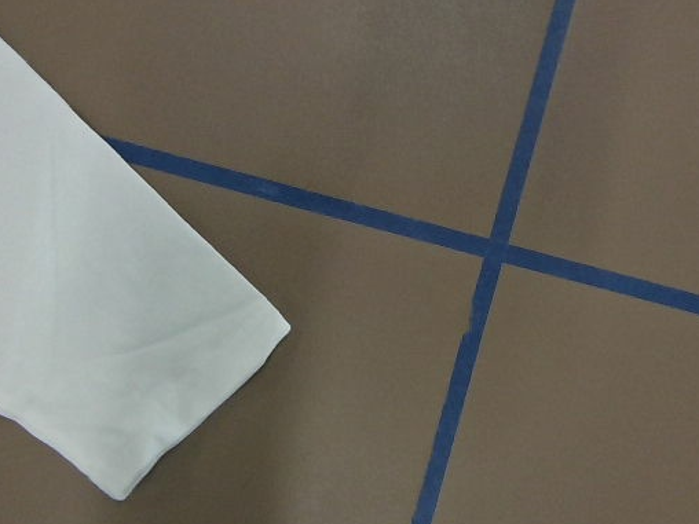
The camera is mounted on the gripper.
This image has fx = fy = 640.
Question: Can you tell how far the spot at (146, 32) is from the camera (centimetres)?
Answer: 33.0

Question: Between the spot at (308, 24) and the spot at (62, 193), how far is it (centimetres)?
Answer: 15.2

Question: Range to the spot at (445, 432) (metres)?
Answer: 0.323

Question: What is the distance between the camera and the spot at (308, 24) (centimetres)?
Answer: 32.8

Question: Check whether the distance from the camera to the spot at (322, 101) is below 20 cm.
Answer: no

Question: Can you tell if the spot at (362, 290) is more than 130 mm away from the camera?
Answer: yes

